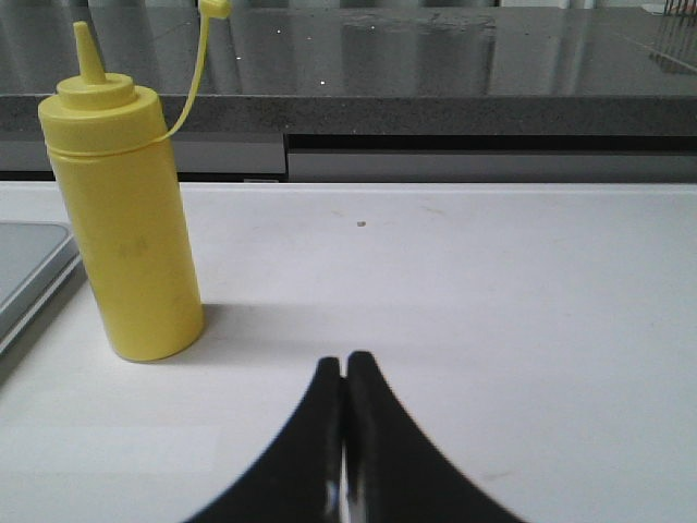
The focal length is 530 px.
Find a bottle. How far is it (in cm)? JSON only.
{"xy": [102, 124], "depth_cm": 26.7}
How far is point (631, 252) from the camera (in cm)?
45.7
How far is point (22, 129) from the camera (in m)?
0.56
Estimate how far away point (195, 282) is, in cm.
35.8
